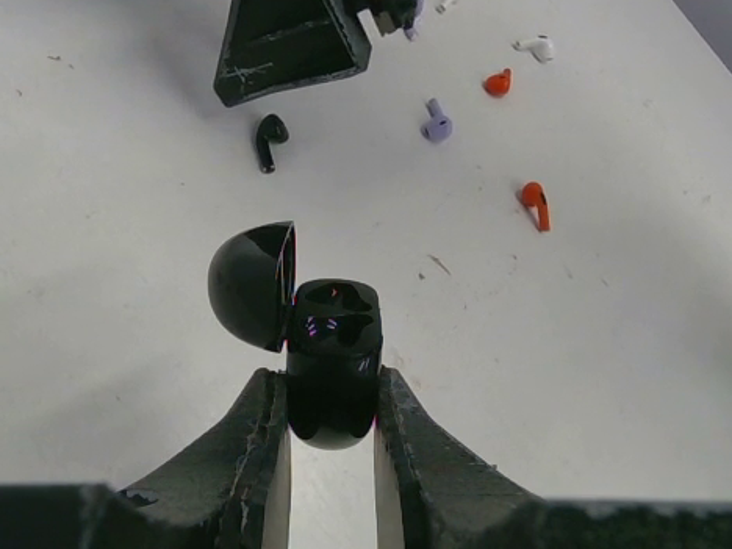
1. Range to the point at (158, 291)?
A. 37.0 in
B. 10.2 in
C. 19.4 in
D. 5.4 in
B
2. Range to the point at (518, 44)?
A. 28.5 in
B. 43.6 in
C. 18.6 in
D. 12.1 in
C
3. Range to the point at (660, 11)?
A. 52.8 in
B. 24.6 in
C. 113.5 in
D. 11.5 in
B
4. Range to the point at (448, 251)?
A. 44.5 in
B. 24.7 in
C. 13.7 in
C
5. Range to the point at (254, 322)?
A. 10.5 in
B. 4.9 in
B
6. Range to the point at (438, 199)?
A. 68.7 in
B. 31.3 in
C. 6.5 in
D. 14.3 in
D
